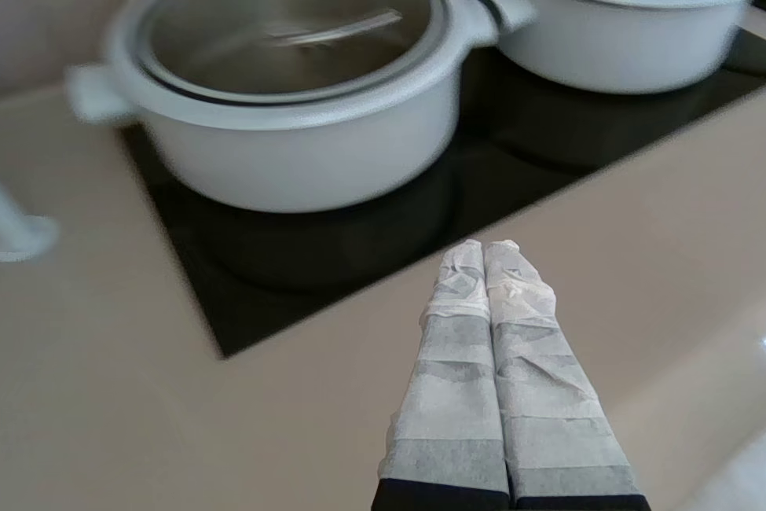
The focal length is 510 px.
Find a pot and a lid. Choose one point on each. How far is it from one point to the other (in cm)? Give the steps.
Pot: pixel (618, 45), depth ≈ 57.2 cm
Lid: pixel (245, 52), depth ≈ 61.0 cm
Gap across the image ≈ 43.6 cm
Depth gap = 61.0 − 57.2 = 3.8 cm
Total distance = √(gap across the image² + depth gap²) = √(43.6² + 3.8²) = 43.8 cm
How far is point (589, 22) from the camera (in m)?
0.560
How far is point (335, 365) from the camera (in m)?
0.401
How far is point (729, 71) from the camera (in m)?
0.644
